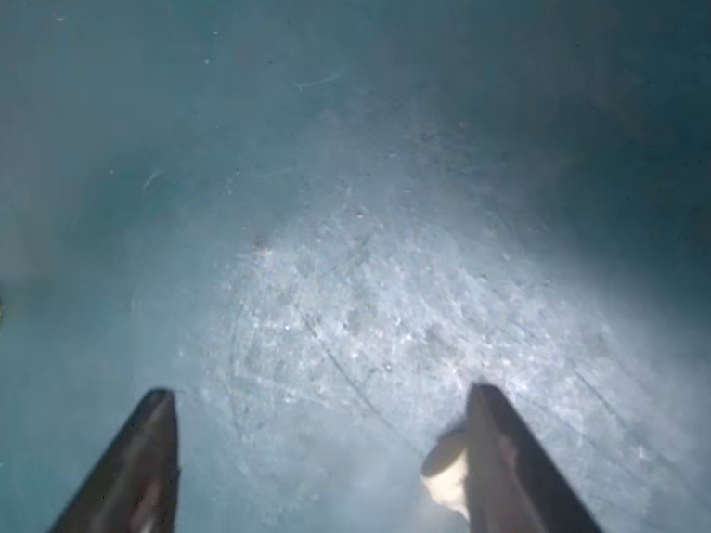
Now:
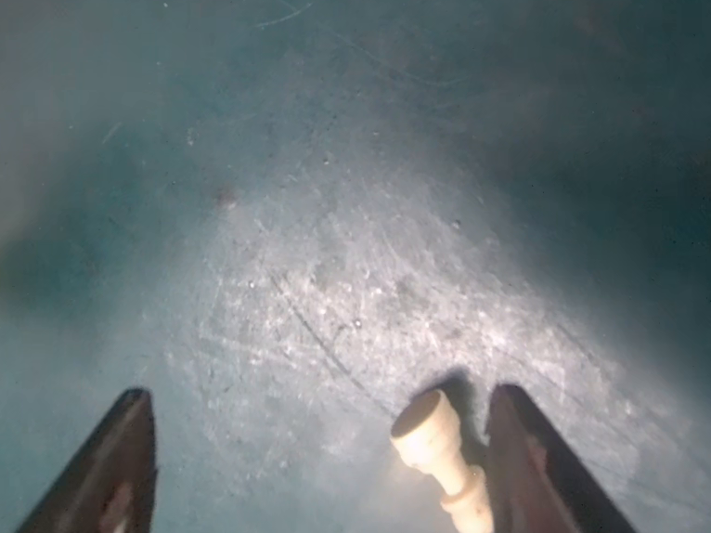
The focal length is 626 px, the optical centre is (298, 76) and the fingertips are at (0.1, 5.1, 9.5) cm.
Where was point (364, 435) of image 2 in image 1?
[393, 472]
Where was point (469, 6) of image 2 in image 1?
[496, 80]
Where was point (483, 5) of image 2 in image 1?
[509, 79]
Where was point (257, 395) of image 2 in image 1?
[291, 431]
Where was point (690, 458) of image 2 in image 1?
[697, 501]
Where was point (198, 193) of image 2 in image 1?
[235, 239]
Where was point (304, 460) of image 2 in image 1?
[336, 494]
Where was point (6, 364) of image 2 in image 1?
[40, 393]
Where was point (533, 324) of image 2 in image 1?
[554, 373]
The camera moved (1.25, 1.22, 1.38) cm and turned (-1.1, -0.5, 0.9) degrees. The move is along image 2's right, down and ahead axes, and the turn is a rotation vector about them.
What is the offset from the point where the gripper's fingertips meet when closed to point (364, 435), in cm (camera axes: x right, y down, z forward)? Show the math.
Same point in image 1: (393, 472)
Lens distortion: small
Without the rotation = (393, 472) rotated by (1.1, 0.5, -0.9) degrees = (403, 454)
Shift in x = 403 - 364 = 39 px
Pixels from centre = 403 - 298 = 105 px
Depth = (focal length * move right - pixels from centre * move ahead) / shift = (626 * 1.25 - 105 * 1.38) / 39 = (782.5 - 144.9) / 39 = 637.6 / 39 = 16.3 cm
Right of the camera ≈ 1.7 cm
Down from the camera ≈ 8.7 cm
From the fingertips = (right, down, depth) - fingertips = (1.7, 8.7, 16.3) - (0.1, 5.1, 9.5) = (1.6, 3.6, 6.8) cm
Would the fingertips close on that exact spot? no
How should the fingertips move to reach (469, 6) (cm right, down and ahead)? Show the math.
Same point in image 1: (496, 80)
Lens distortion: small, but non-square pixels can throw off triangulation
Depth by eye ≈ 14.8 cm
Right of the camera ≈ 4.0 cm
Down from the camera ≈ -1.5 cm
From the fingertips = (right, down, depth) - fingertips = (4.0, -1.5, 14.8) - (0.1, 5.1, 9.5) = (3.9, -6.6, 5.3) cm
Would the fingertips close on that exact spot? no
